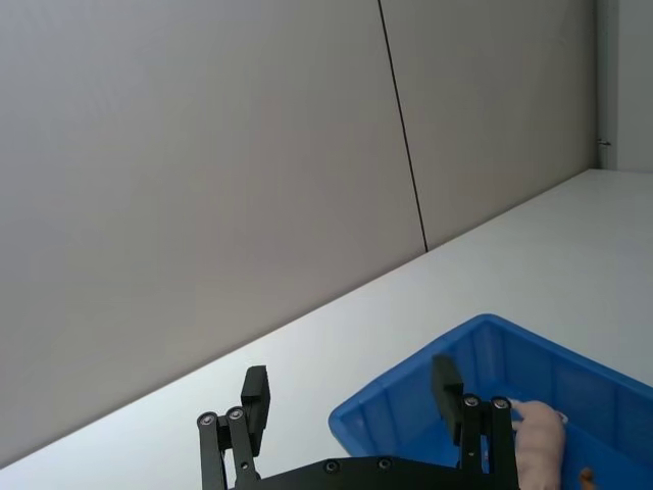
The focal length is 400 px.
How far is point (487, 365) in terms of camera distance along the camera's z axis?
0.366 meters

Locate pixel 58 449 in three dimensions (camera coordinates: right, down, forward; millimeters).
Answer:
(-295, 231, 437)

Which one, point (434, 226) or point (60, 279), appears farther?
point (434, 226)

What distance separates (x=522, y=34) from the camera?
63.8 centimetres

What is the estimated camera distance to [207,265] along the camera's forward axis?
0.502 m

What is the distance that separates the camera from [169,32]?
16.87 inches

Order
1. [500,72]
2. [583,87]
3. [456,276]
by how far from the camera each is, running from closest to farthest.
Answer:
[456,276] → [500,72] → [583,87]

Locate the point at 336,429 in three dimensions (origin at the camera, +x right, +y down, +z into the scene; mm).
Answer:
(6, 135, 285)

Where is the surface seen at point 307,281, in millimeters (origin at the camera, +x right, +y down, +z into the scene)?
(-29, 60, 571)

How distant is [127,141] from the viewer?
0.433 m

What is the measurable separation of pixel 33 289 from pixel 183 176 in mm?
197

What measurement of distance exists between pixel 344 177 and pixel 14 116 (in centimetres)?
37.1

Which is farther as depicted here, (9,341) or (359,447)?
(9,341)

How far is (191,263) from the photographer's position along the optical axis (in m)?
0.493

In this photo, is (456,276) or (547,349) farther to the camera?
(456,276)

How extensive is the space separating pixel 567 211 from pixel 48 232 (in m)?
0.726

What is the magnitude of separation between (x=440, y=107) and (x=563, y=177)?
1.096ft

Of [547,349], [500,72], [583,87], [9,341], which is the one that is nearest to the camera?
[547,349]

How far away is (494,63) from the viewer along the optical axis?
2.057ft

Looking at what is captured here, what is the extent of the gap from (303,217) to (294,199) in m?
0.029

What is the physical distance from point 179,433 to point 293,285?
0.228 metres

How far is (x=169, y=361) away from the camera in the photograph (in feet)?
1.661

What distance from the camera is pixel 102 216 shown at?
438mm
